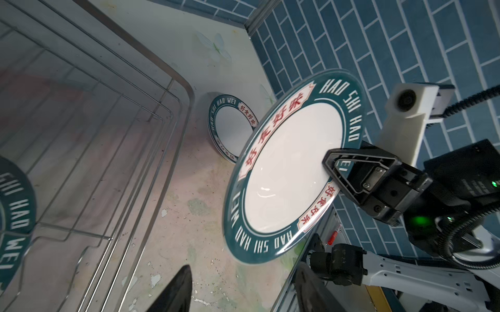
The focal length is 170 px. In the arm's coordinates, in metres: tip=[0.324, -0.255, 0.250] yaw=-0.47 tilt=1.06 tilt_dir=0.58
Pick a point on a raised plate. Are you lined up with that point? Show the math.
Raised plate: at (292, 167)
Where the gripper would land if it went straight down: (133, 258)
Gap right in the image ≈ 0.059 m
Gap up in the image ≈ 0.073 m
Image right, in the arm's axes = (cos(yaw), sin(yaw)) = (cos(-0.47), sin(-0.47)) = (0.892, -0.453)
Image up, in the arm's axes = (-sin(yaw), cos(yaw)) = (0.453, 0.892)
Move = gap right * image right + gap up * image up = 0.059 * (0.892, -0.453) + 0.073 * (0.453, 0.892) = (0.086, 0.038) m
Target = tip + move = (0.324, -0.255) + (0.086, 0.038) = (0.410, -0.217) m
Distance to move = sqrt(0.086^2 + 0.038^2) = 0.094 m
Lined up (within 0.02 m)? 0.094 >= 0.02, so no
